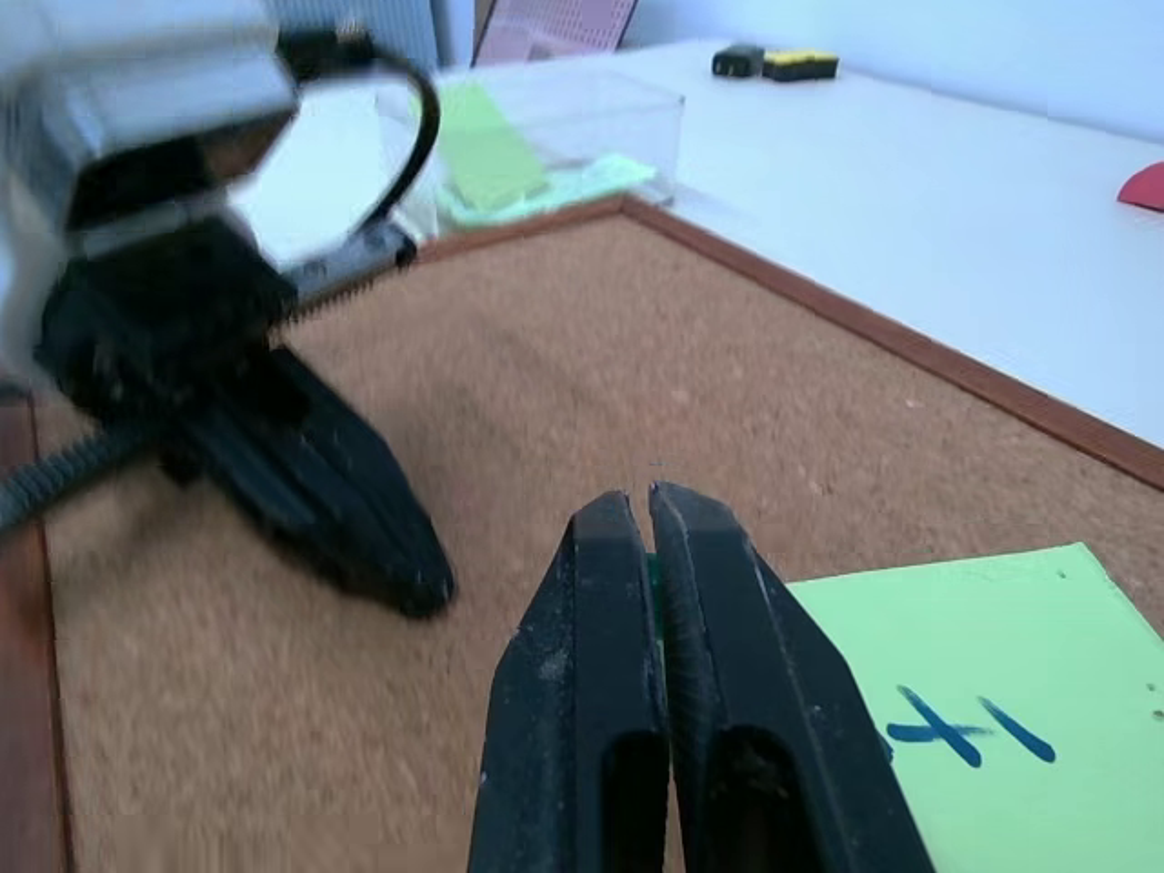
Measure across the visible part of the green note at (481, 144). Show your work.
Physical size: about 3.5 cm
Edges: (448, 167), (511, 125)
Size in the image = sqrt((511 - 448)^2 + (167 - 125)^2) = 76 px
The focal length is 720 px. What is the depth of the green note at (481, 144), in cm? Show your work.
Depth = focal length * physical size / size in the image = 720 * 3.5 / 76 = 33.2 cm
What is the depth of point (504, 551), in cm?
17.5
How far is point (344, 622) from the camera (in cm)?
15.7
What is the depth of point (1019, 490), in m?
0.20
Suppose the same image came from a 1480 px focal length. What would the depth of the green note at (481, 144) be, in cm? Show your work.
Depth = focal length * physical size / size in the image = 1480 * 3.5 / 76 = 68.2 cm
